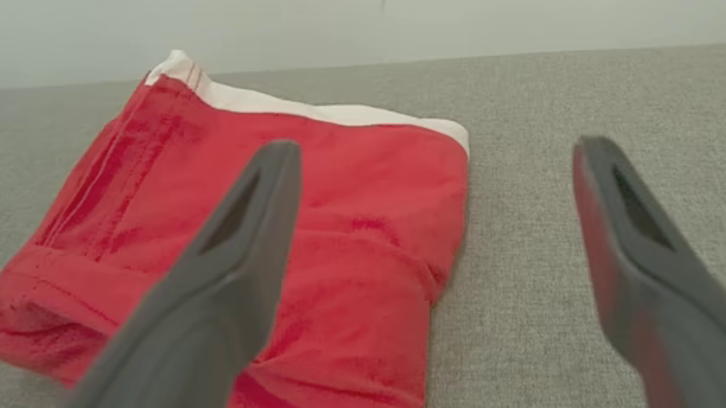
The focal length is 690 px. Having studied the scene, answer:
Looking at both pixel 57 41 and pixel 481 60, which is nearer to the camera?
pixel 481 60

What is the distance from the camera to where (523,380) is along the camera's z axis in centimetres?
23.6

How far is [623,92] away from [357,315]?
0.763ft

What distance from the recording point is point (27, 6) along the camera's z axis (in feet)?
2.272

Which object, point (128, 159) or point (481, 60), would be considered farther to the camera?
point (481, 60)

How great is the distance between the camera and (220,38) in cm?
67.1

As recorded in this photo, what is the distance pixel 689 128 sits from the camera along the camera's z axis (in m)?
0.334

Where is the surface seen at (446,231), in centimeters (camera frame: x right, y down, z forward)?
(3.2, 1.0, 26.7)

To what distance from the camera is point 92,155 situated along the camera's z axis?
30.7 centimetres

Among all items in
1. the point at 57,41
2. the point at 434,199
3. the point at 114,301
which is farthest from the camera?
the point at 57,41

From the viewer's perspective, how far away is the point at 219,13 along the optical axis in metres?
0.655

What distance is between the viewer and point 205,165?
1.021 ft

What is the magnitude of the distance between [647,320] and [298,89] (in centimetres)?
39.7

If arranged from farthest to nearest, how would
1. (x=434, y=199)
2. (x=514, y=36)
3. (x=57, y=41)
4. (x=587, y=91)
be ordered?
(x=57, y=41) → (x=514, y=36) → (x=587, y=91) → (x=434, y=199)

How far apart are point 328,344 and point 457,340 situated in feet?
0.176

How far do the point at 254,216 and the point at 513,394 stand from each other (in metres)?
0.162

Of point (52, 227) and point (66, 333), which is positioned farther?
point (52, 227)

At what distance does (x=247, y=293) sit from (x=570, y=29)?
1.867 ft

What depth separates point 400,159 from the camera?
0.993ft

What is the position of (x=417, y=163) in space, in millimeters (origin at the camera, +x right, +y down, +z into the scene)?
(24, -18, 299)

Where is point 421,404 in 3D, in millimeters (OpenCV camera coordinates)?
(19, 60, 222)

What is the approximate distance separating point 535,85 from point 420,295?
0.209 m

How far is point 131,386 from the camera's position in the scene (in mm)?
74
